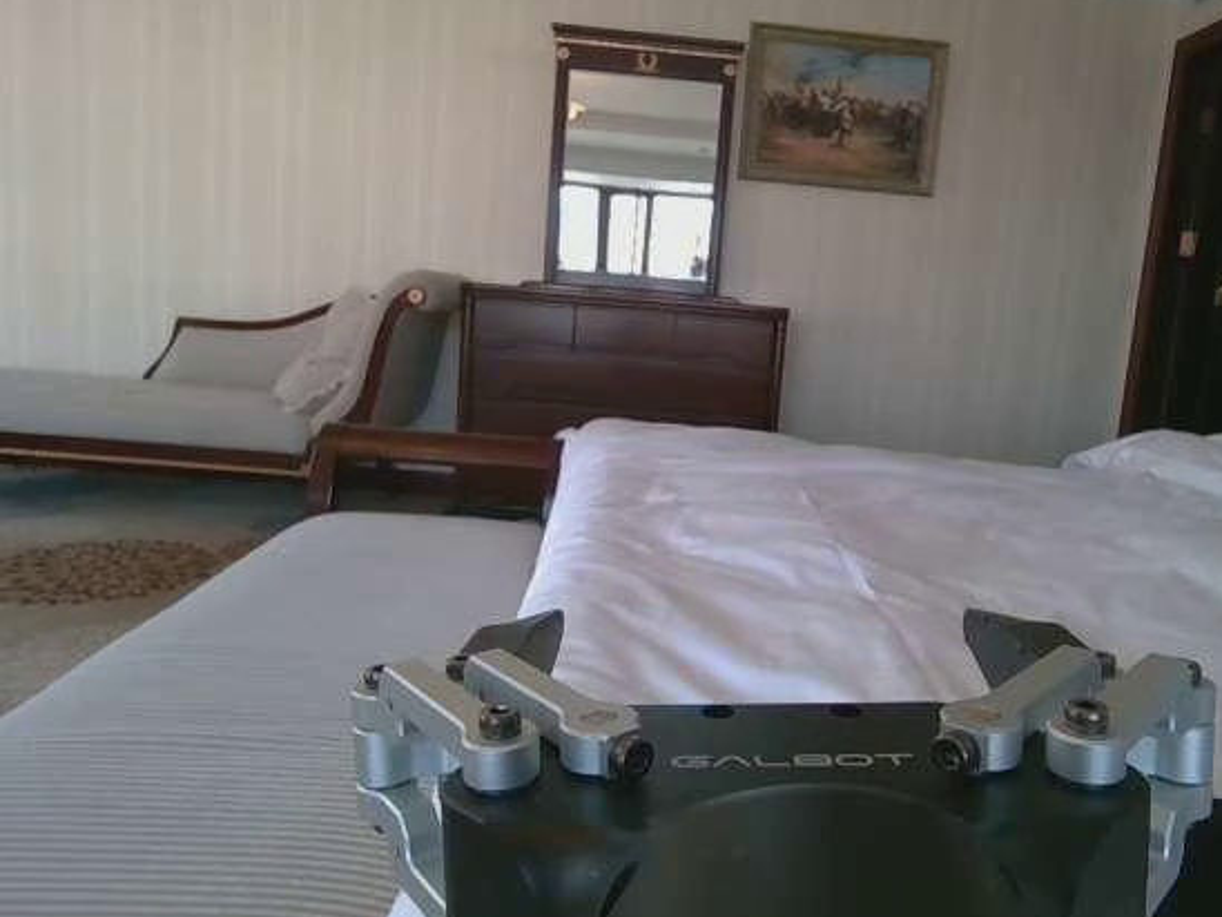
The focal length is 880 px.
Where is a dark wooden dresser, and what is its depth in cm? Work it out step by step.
Position in the image: (558, 358)
Opposite edges: (462, 357), (780, 370)
Size in the image = sqrt((780 - 462)^2 + (370 - 357)^2) = 318 px
Real size: about 112.8 cm
Distance = focal length * real size / size in the image = 880 * 112.8 / 318 = 312.2 cm
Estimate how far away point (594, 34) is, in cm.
332.1
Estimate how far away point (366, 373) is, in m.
2.81
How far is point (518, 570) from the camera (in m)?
1.34
